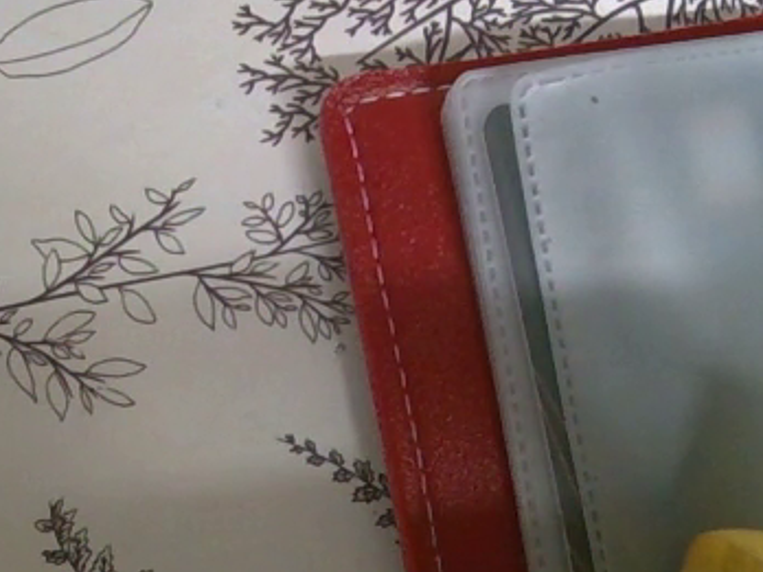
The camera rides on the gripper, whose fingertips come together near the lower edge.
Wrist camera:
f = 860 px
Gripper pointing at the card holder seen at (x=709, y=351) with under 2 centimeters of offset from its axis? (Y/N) N.
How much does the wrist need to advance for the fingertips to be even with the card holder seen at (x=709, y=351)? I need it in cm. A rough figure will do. Roughly 1 centimeter.
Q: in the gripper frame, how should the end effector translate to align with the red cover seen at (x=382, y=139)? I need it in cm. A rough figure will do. The offset is 1 centimeter to the right and 4 centimeters up.
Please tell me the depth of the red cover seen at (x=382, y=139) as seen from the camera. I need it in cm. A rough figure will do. About 10 centimeters.
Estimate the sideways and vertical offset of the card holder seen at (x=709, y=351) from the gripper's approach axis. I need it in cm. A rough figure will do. The sideways and vertical offset from the gripper's axis to the card holder seen at (x=709, y=351) is 4 centimeters right and 2 centimeters up.
